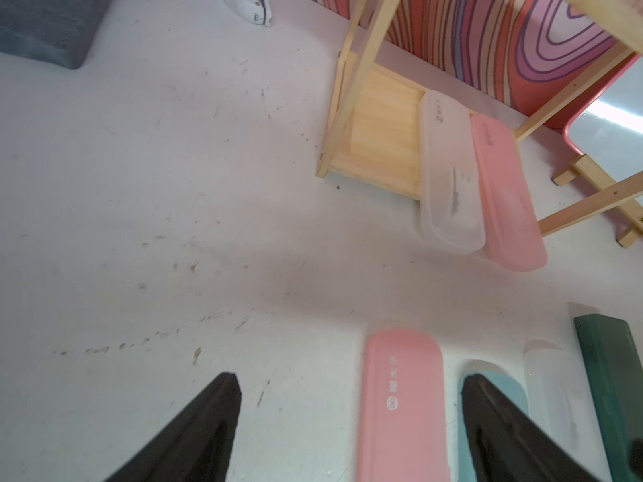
<question>Could you work out the full three-part move from my fingertips to the pink case at (402, 442)? [centimeters]</question>
<answer>right: 4.0, down: 15.9 and forward: 6.7</answer>
<question>Could you work out the full three-part move from my fingertips to the dark green case at (627, 415)? [centimeters]</question>
<answer>right: 30.8, down: 21.8 and forward: 12.3</answer>
